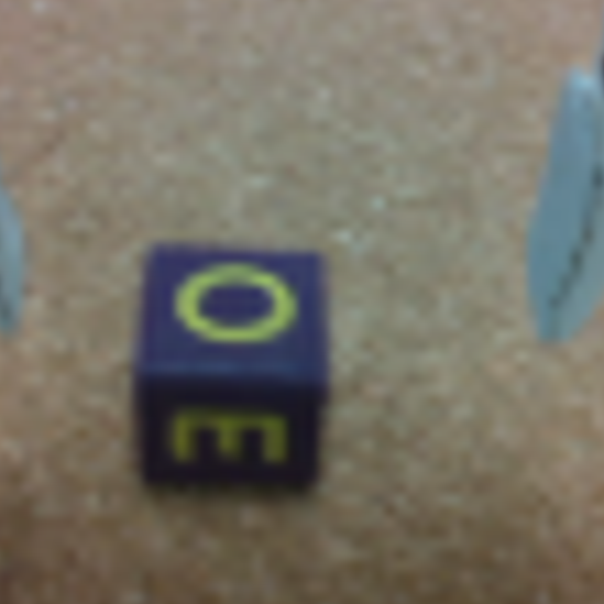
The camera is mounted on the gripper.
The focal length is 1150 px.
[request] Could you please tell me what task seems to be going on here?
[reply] Reaching to grasp a lettered block
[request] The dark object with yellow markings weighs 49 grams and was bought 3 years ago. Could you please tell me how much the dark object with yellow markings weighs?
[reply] It weighs 49 grams.
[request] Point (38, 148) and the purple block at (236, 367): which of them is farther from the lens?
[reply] Point (38, 148) is further away.
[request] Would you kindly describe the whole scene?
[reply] A dark purple cube with yellow letters sits on a speckled tan-brown surface. An O shows on its top face and a sideways E on its front face. Pale blue-grey gripper fingers are partly visible at the left and right edges of the blurry photo.
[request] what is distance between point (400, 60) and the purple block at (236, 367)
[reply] Just about 15.8 centimeters.
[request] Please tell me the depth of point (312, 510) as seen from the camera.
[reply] Point (312, 510) sits about 23.2 centimeters away.
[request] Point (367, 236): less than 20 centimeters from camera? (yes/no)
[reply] no
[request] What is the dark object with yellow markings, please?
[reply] A purple letter cube
